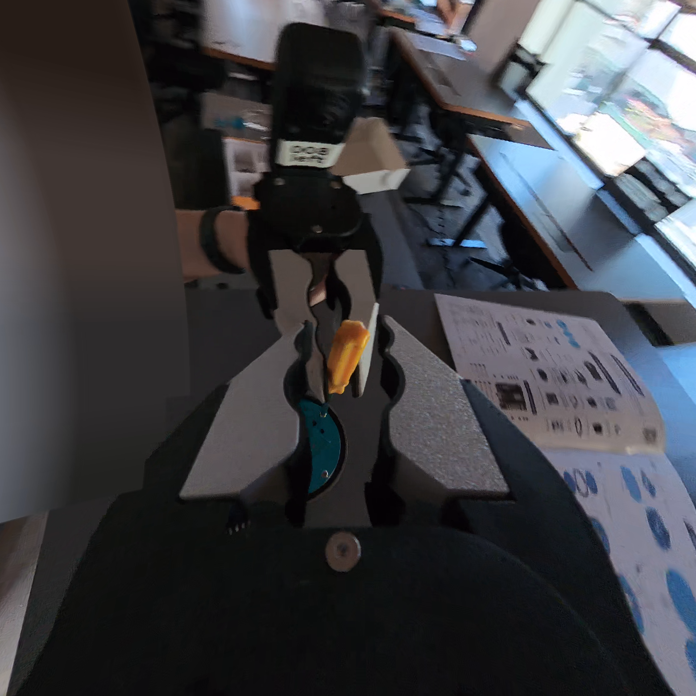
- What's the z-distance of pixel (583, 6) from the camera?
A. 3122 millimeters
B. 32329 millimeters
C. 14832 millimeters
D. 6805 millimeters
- A.
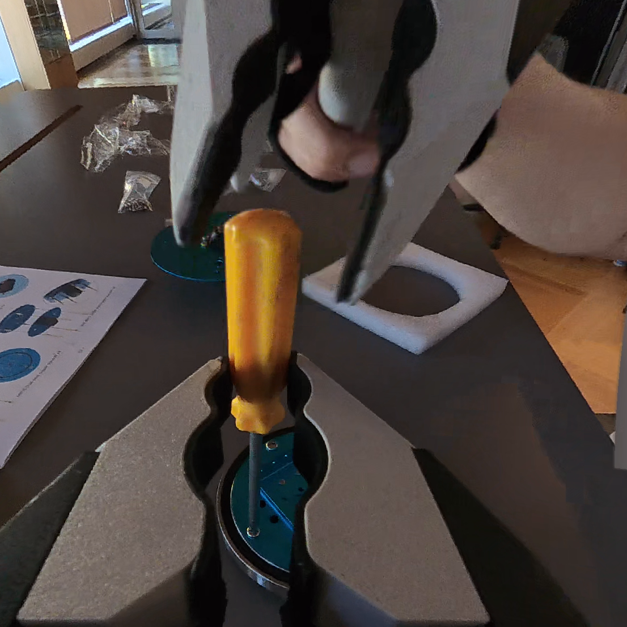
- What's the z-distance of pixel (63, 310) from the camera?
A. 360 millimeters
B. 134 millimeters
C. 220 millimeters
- A.
